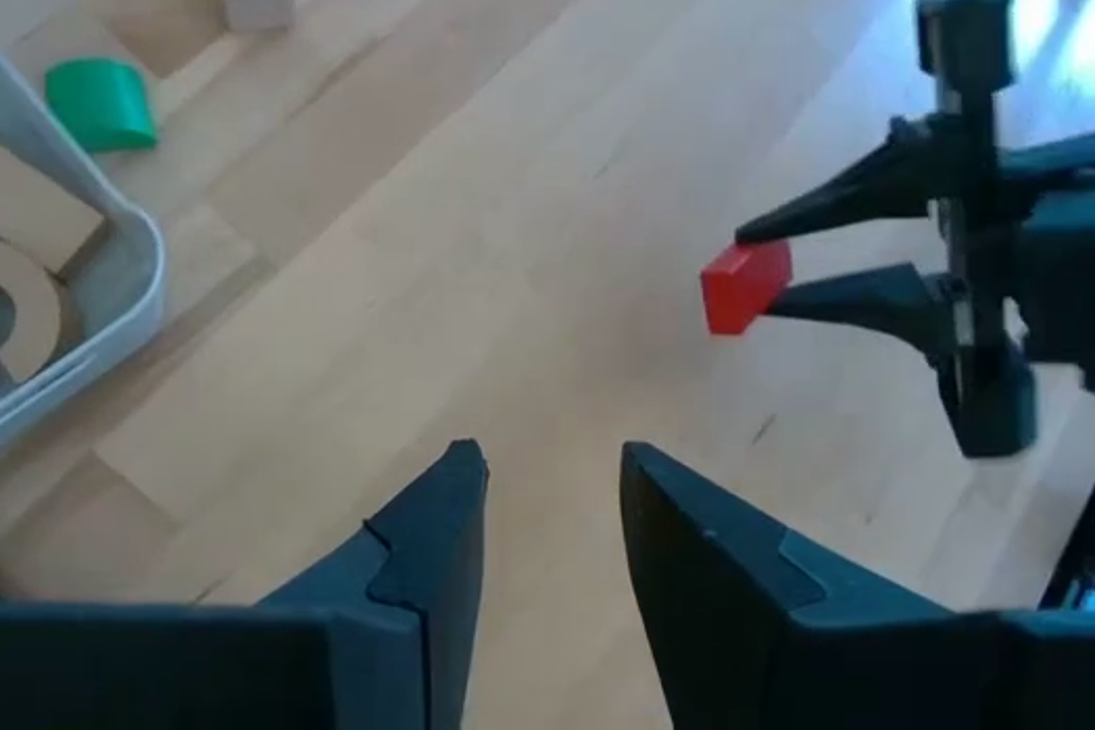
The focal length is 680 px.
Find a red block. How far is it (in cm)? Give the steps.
Pixel: (749, 274)
Edges: (743, 247), (752, 322)
Apparent size = sqrt((752 - 743)^2 + (322 - 247)^2) = 76 px
True size: about 3.3 cm
Distance from the camera = focal length * true size / apparent size = 680 * 3.3 / 76 = 29.5 cm
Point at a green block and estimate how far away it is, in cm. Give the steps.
Pixel: (94, 84)
Edges: (96, 60), (103, 151)
Apparent size = sqrt((103 - 96)^2 + (151 - 60)^2) = 91 px
True size: about 3.5 cm
Distance from the camera = focal length * true size / apparent size = 680 * 3.5 / 91 = 26.2 cm
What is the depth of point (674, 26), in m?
0.395
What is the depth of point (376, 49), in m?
0.329
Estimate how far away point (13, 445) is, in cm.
25.8
